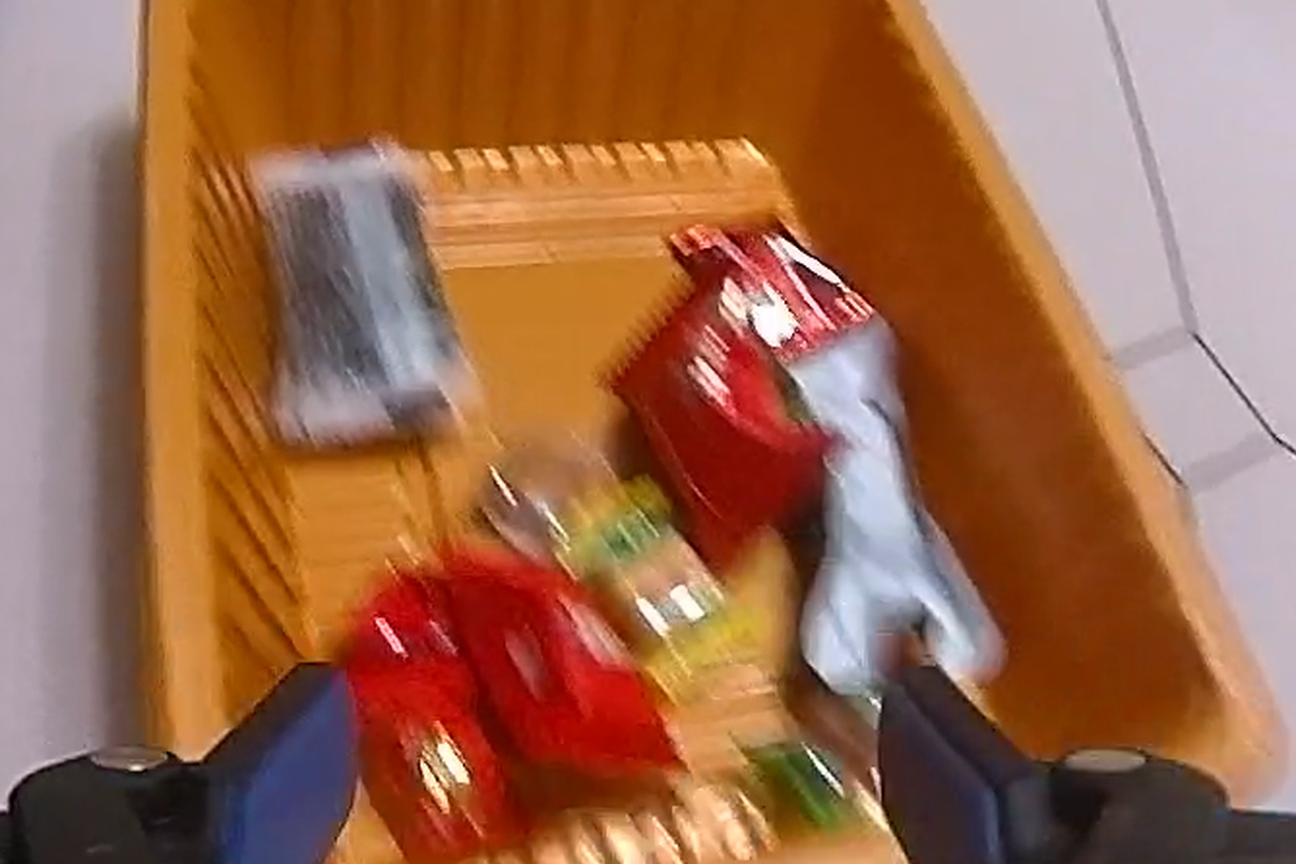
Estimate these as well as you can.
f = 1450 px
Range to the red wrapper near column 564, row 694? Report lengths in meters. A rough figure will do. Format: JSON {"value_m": 0.29}
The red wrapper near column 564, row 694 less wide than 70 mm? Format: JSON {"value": true}
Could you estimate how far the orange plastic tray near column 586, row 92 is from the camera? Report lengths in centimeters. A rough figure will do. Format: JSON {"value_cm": 42}
